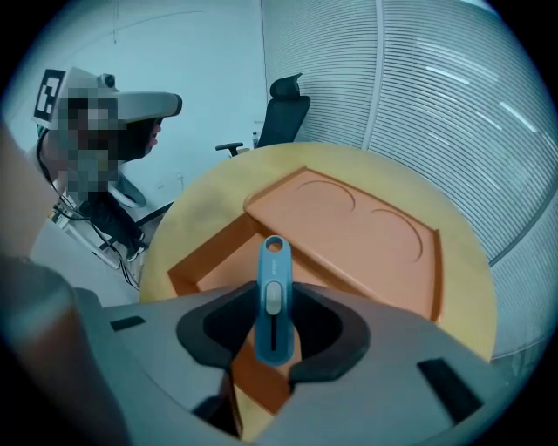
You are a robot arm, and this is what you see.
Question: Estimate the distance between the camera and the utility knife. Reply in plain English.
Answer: 10.7 cm or so.

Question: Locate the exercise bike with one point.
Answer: The camera can't see the exercise bike from here.

